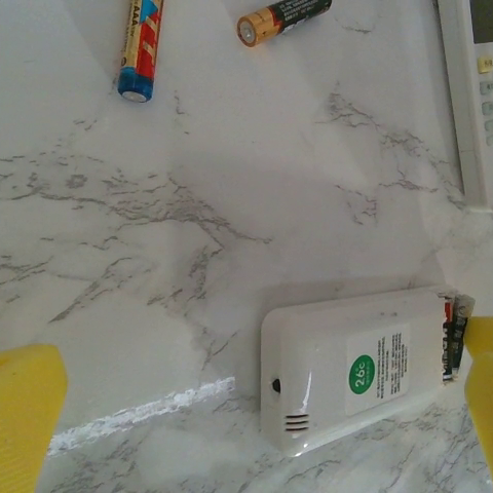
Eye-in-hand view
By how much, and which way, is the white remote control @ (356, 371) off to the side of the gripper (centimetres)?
right: 3.6

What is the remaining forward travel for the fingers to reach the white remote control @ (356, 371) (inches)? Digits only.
1.8

